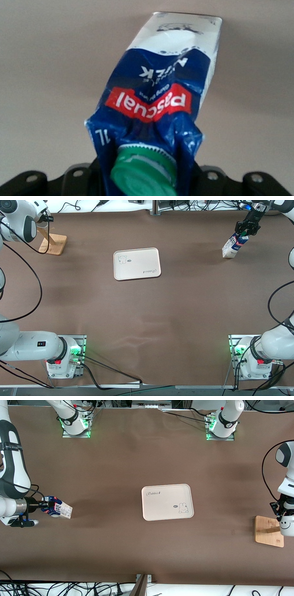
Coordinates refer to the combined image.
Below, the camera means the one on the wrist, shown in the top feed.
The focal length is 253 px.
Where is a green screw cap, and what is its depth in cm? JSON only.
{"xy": [144, 183], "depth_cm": 10.3}
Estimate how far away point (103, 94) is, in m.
0.12
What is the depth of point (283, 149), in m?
0.33
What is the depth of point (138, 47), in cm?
16.5
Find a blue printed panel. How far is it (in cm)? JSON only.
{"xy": [150, 100], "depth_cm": 12.7}
